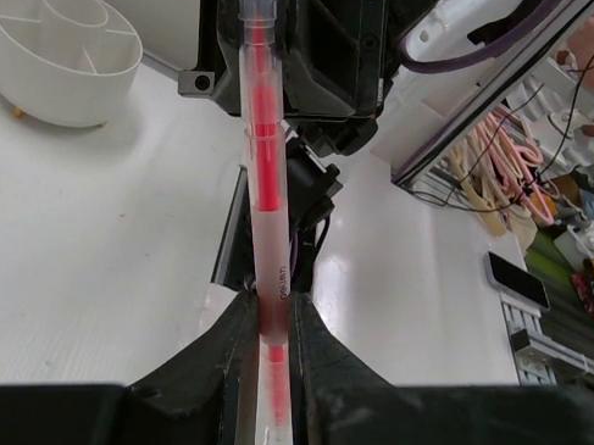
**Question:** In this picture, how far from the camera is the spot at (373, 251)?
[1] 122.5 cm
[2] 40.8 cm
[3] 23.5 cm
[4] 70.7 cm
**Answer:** [4]

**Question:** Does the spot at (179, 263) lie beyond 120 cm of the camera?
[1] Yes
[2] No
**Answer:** [2]

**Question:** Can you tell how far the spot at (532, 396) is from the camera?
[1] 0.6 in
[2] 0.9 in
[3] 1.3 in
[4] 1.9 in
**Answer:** [3]

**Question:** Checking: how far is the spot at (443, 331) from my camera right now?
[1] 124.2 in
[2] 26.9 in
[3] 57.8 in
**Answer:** [2]

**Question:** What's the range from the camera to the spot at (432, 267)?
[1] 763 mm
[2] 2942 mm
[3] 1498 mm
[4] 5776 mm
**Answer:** [1]

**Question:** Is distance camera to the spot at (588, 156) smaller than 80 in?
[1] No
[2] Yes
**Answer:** [2]

